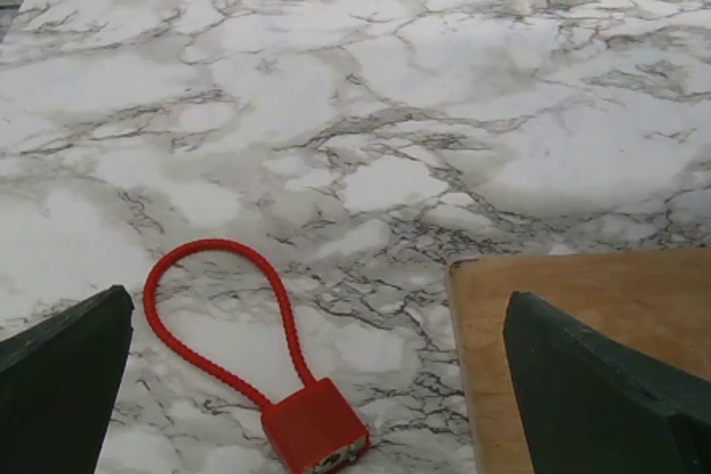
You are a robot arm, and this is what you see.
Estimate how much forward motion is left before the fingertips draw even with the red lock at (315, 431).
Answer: 1.5 cm
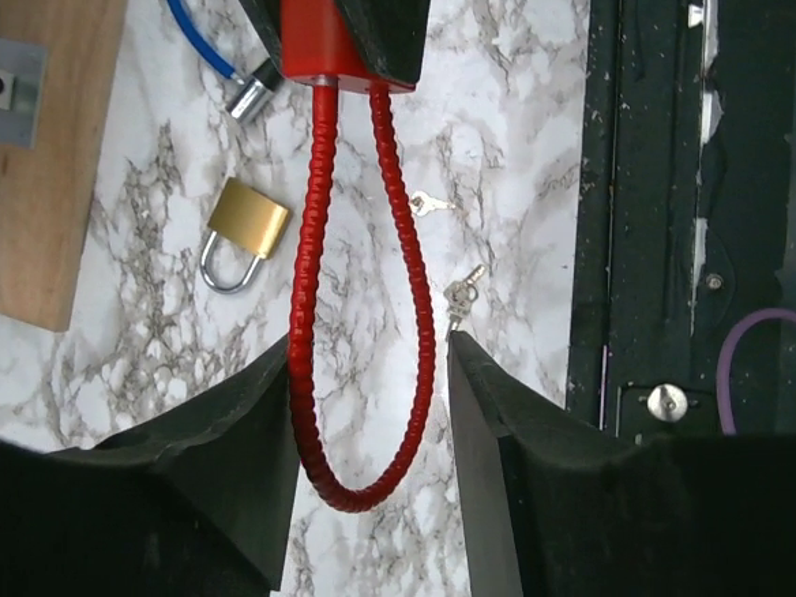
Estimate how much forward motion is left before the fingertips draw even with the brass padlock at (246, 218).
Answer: 26.2 cm
